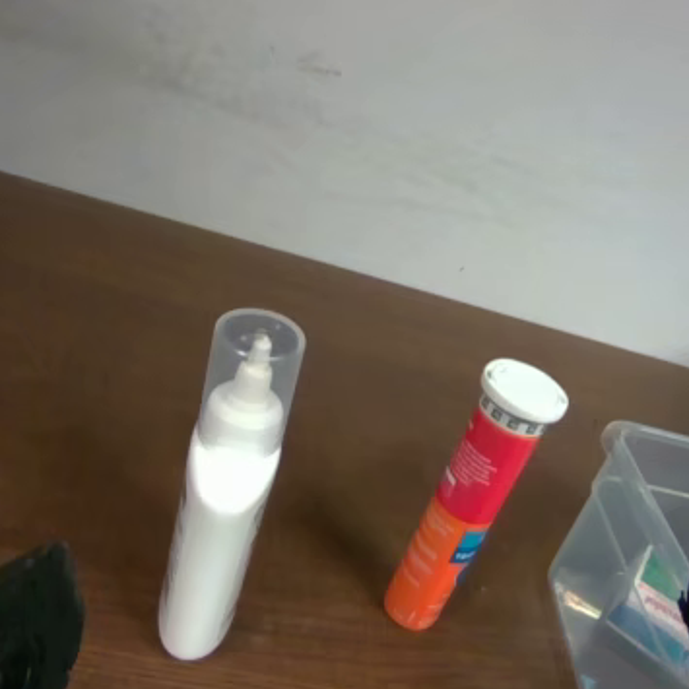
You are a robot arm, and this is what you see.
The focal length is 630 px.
How far is the container seen at 684,488 displaced sideways from the gripper fingers?
A: left 15.4 cm
B: right 15.4 cm
Answer:
B
Give me the side offset to the white bottle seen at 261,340, measured from the fingertips.
A: right 4.1 cm
B: left 4.1 cm
Answer:
B
Going 4.8 cm along the direction the fingers point: short of the white bottle still?
A: No
B: Yes
Answer:
B
How far away along the pointing direction is the container seen at 684,488 from the gripper fingertips?
A: 19.2 cm
B: 41.4 cm
Answer:
A
